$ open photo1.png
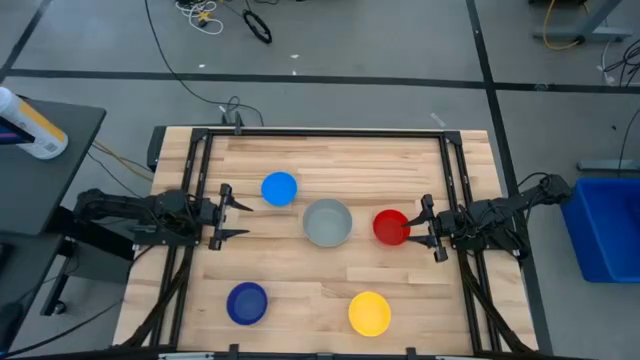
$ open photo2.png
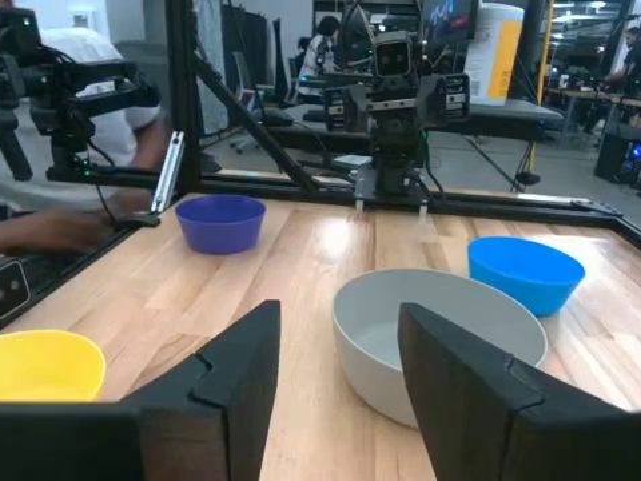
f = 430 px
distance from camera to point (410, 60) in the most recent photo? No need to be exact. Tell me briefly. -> Roughly 55cm from the viewpoint.
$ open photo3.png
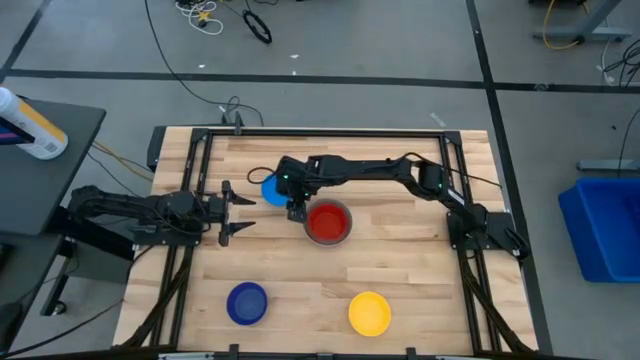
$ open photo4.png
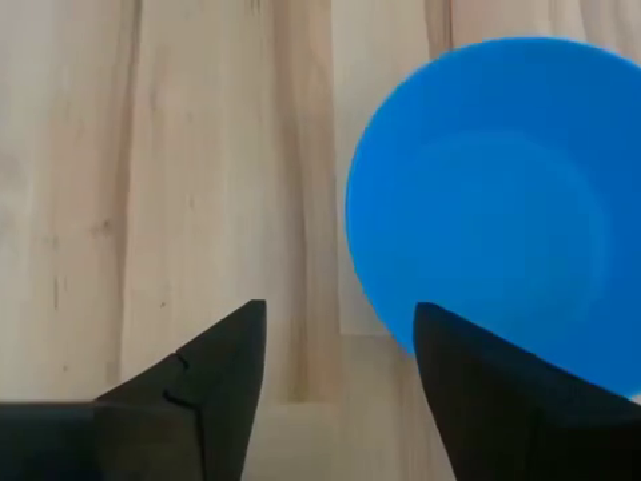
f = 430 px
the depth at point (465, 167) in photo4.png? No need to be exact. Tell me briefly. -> Roughly 19cm.
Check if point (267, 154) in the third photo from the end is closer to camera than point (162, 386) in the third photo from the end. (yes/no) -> No
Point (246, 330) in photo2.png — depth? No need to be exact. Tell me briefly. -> Close to 8cm.
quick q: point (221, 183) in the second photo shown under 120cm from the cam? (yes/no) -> Yes
